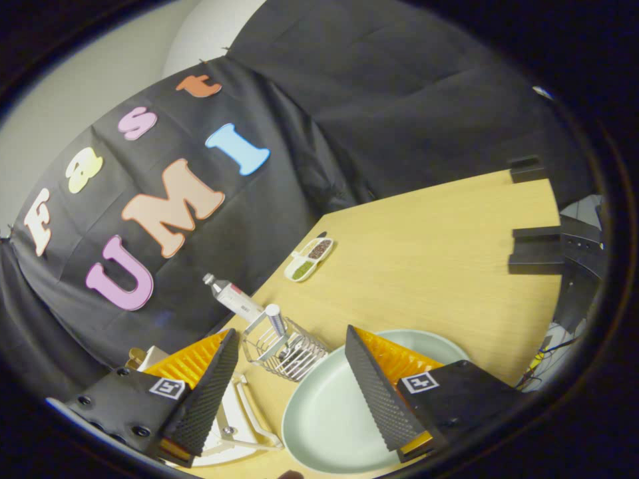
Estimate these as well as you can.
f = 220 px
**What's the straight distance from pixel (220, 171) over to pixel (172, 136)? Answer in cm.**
Approximately 34.8 centimetres.

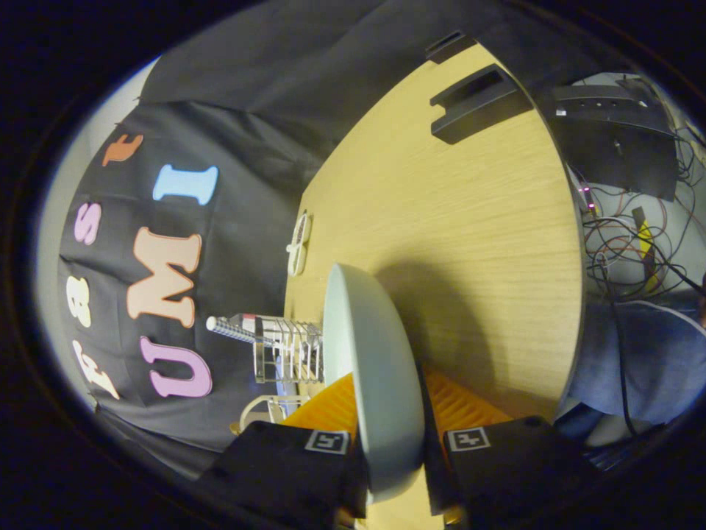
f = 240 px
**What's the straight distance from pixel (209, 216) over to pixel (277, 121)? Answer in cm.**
Approximately 51.7 centimetres.

